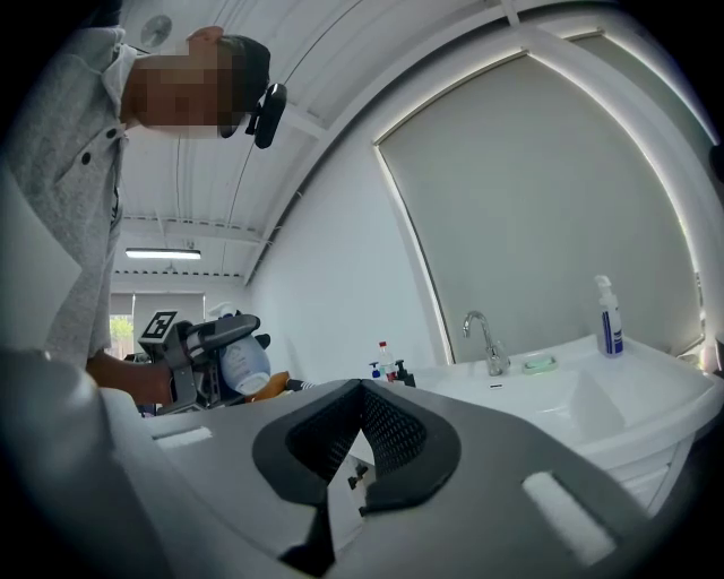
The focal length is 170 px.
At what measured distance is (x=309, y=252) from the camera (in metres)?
1.58

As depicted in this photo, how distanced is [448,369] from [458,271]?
1.623ft

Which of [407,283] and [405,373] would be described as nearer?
[405,373]

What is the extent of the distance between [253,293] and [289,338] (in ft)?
6.31

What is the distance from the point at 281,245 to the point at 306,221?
2.265 ft

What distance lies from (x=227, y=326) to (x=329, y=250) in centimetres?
122.5

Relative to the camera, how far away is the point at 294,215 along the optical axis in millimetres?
1866

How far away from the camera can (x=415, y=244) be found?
38.66 inches

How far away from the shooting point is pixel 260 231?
2347 mm

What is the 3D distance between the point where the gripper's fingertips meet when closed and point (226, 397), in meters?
0.25

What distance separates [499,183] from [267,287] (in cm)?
288.9

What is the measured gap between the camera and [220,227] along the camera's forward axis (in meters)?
1.94

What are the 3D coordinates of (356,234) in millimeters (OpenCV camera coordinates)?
(-38, -393, 1146)

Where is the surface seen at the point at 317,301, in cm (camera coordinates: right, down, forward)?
(-39.4, 8.8, 146.5)

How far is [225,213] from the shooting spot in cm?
178.9

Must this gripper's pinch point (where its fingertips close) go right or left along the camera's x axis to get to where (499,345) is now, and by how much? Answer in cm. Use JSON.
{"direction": "right", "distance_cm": 49.1}

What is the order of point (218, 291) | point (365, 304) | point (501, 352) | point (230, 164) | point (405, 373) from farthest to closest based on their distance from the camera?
point (218, 291)
point (230, 164)
point (365, 304)
point (405, 373)
point (501, 352)

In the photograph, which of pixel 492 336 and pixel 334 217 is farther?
pixel 334 217

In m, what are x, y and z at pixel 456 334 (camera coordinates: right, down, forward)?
(0.505, 0.230, 0.834)

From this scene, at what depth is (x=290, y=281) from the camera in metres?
1.88

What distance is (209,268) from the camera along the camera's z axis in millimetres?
2794

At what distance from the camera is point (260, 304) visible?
2.75 m

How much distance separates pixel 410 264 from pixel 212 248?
125.96 inches

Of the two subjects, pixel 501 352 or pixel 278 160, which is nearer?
pixel 501 352

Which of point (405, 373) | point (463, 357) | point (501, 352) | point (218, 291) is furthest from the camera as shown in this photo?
point (218, 291)

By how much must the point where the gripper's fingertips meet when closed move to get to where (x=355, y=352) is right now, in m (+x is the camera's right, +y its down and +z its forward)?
(-0.038, 0.365, 1.024)

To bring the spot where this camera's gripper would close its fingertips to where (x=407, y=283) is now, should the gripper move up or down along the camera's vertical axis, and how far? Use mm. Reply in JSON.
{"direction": "up", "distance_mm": 95}
